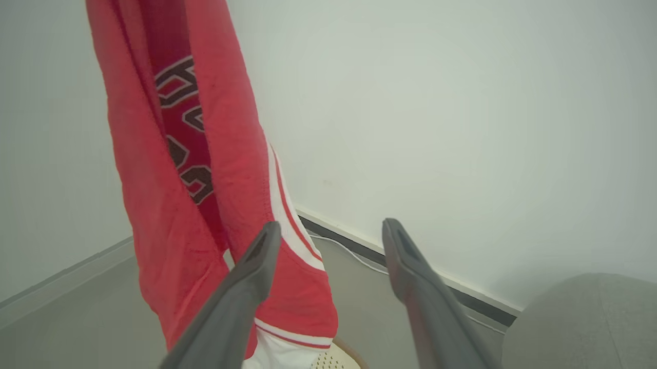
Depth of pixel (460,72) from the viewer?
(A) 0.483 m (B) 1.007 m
A
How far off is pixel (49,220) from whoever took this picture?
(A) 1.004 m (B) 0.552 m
B
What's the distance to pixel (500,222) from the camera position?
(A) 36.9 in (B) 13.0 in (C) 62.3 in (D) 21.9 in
D
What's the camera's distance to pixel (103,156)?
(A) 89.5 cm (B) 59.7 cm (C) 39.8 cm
B
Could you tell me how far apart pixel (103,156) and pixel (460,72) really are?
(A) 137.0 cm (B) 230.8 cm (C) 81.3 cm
C
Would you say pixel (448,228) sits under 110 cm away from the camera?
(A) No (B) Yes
B
